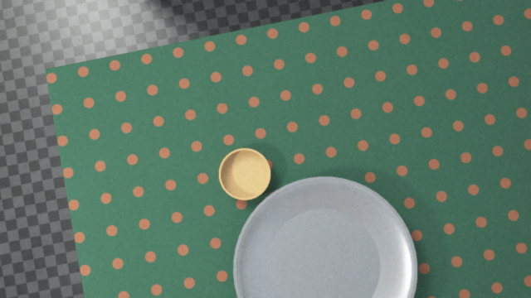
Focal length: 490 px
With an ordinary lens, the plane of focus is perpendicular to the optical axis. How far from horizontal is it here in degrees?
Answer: 4
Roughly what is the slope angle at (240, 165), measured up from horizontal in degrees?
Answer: 0
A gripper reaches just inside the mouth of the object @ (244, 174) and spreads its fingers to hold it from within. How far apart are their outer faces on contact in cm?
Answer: 5
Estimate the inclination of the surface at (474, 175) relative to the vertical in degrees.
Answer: 90
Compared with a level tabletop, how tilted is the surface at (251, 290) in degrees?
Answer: 25
